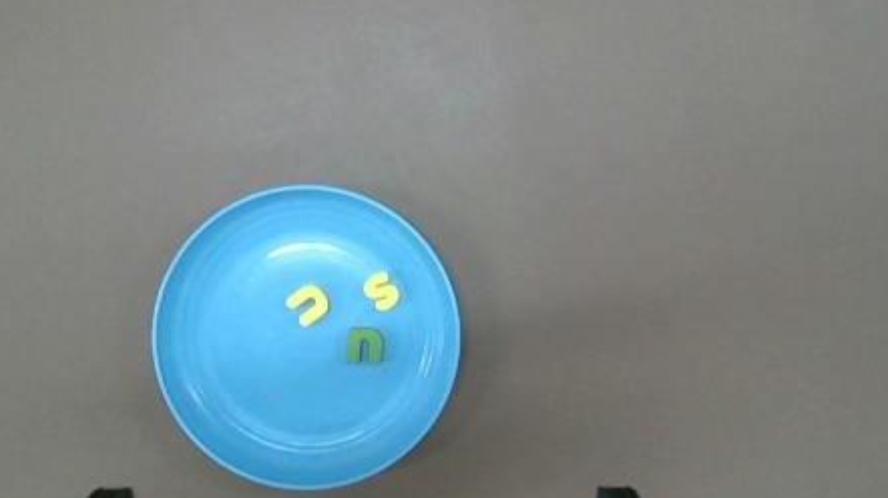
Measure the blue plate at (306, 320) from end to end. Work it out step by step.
True size ≈ 19.8 cm
Opposite edges: (153, 338), (459, 338)
Size in the image = 459 - 153 = 306 px
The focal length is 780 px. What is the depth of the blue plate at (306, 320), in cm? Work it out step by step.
Depth = focal length × true size / size in the image = 780 × 19.8 / 306 = 50.5 cm
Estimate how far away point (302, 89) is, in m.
0.522
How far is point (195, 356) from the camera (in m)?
0.512
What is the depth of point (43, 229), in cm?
51.8
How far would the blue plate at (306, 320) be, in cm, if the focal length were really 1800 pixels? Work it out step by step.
Depth = focal length × true size / size in the image = 1800 × 19.8 / 306 = 116.5 cm
